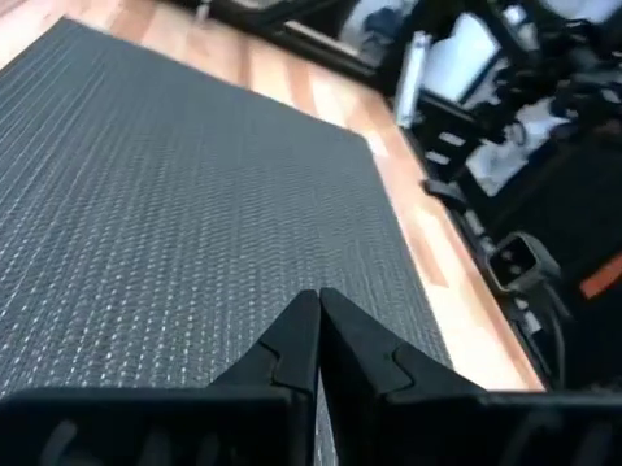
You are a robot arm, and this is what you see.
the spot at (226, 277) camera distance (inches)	10
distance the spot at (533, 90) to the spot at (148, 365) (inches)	31
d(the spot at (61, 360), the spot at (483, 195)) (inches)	112
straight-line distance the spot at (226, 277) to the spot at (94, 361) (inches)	4
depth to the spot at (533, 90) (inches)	29
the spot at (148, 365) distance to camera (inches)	8
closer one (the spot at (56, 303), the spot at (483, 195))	spot at (56, 303)
